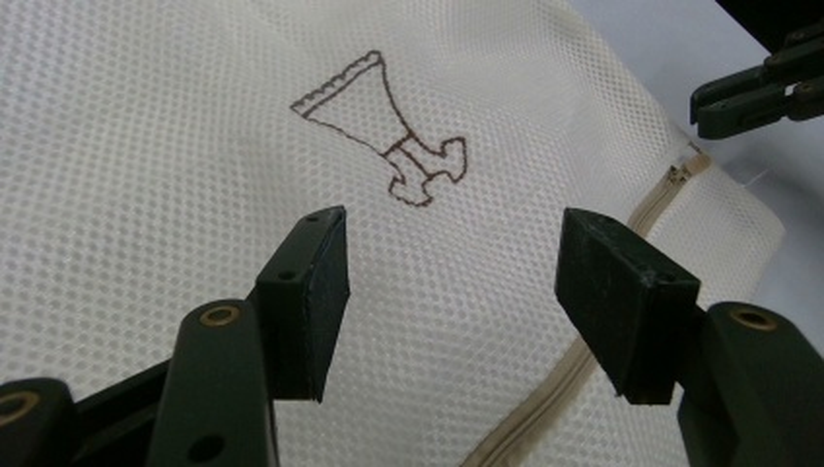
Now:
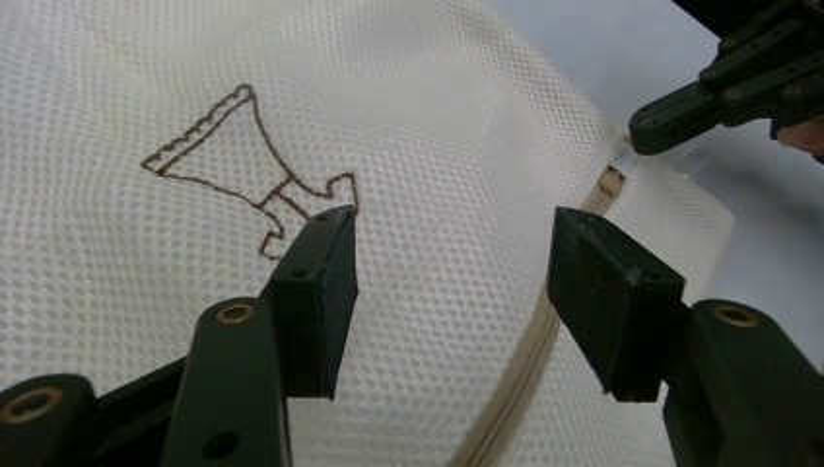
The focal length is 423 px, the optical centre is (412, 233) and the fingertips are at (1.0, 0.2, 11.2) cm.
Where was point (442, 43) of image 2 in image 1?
[530, 37]
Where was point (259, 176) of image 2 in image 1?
[383, 130]
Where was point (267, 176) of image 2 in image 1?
[390, 131]
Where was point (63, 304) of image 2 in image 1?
[222, 215]
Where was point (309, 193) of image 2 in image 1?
[426, 150]
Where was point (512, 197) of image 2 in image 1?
[591, 179]
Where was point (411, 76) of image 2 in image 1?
[506, 62]
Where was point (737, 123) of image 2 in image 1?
[805, 117]
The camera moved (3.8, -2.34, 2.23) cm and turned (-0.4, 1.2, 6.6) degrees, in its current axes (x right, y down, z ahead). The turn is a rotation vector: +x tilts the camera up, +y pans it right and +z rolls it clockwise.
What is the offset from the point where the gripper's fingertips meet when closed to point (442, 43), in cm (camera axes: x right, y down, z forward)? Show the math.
Match in image 1: (530, 37)
Lens distortion: small
Without the rotation = (530, 37) rotated by (0.4, -1.2, -6.6) degrees = (498, 23)
Parallax in x = 498 - 442 = 56 px
Pixels from centre = 498 - 412 = 86 px
Depth = (focal length * move right - pixels from centre * move ahead) / parallax = (423 * 3.8 - 86 * 2.23) / 56 = (1607.4 - 191.78) / 56 = 1415.62 / 56 = 25.3 cm
Right of the camera = (x - centre x) * depth / focal length = (442 - 412) * 25.3 / 423 = 1.8 cm
Down from the camera = (y - centre y) * depth / focal length = (43 - 233) * 25.3 / 423 = -11.4 cm
From the fingertips = (right, down, depth) - fingertips = (1.8, -11.4, 25.3) - (1.0, 0.2, 11.2) = (0.8, -11.6, 14.1) cm
Between the fingers? no
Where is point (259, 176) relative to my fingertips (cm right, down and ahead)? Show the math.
Match in image 1: (383, 130)
Lens distortion: small
Without the rotation = (383, 130) rotated by (0.4, -1.2, -6.6) degrees = (362, 131)
Parallax in x = 362 - 259 = 103 px
Pixels from centre = 362 - 412 = -50 px
Depth = (focal length * move right - pixels from centre * move ahead) / parallax = (423 * 3.8 - (-50) * 2.23) / 103 = (1607.4 - (-111.5)) / 103 = 1718.9 / 103 = 16.7 cm
Right of the camera = (x - centre x) * depth / focal length = (259 - 412) * 16.7 / 423 = -6.0 cm
Down from the camera = (y - centre y) * depth / focal length = (176 - 233) * 16.7 / 423 = -2.3 cm
From the fingertips = (right, down, depth) - fingertips = (-6.0, -2.3, 16.7) - (1.0, 0.2, 11.2) = (-7.0, -2.5, 5.5) cm
Between the fingers? no
